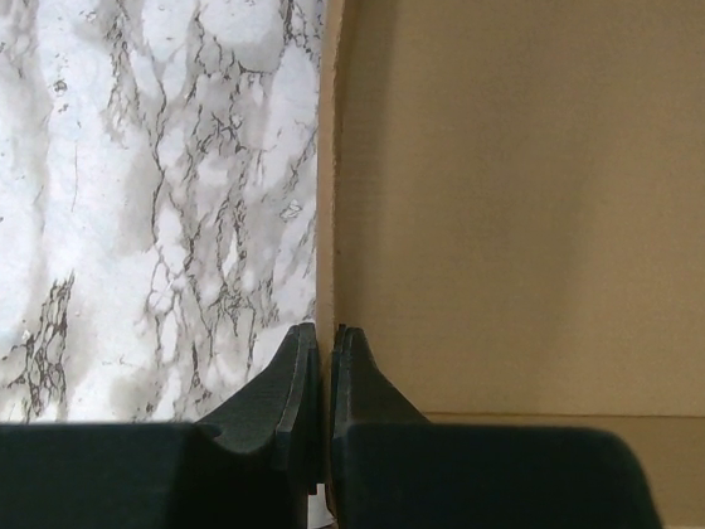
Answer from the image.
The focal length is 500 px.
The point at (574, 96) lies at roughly 198 mm from the camera.
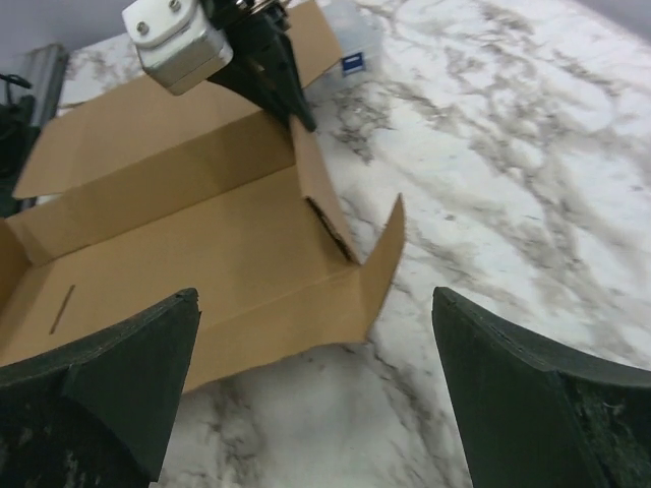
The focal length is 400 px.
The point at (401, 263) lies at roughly 328 mm from the camera.
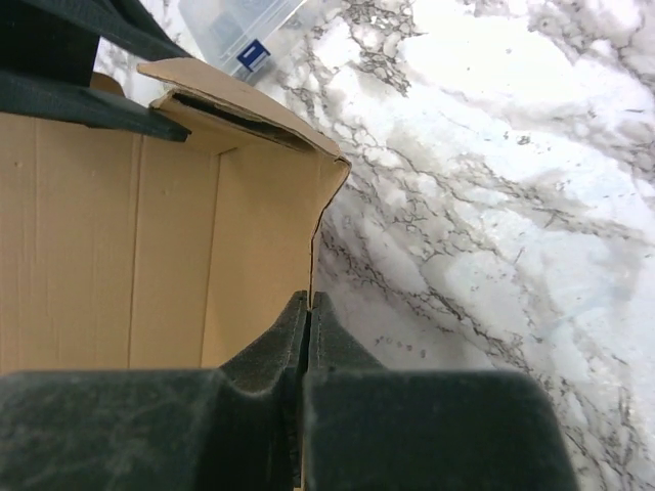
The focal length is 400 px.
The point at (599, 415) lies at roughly 231 mm from the camera.
